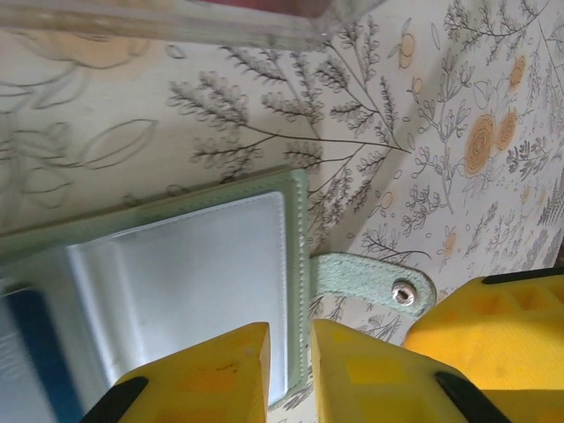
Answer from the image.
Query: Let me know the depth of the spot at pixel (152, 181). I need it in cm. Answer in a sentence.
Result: The spot at pixel (152, 181) is at a depth of 9.4 centimetres.
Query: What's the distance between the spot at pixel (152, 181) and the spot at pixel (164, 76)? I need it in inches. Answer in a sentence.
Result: The straight-line distance between the spot at pixel (152, 181) and the spot at pixel (164, 76) is 1.1 inches.
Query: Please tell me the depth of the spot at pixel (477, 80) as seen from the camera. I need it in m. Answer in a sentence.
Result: Along the camera's viewing axis, the spot at pixel (477, 80) is 0.192 metres out.
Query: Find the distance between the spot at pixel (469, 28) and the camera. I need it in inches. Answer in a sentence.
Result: Relative to the camera, the spot at pixel (469, 28) sits at a depth of 6.7 inches.
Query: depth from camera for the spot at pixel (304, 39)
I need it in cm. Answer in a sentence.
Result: In this image, the depth of the spot at pixel (304, 39) is roughly 11.1 centimetres.
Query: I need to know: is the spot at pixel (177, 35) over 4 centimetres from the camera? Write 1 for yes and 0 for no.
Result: 1
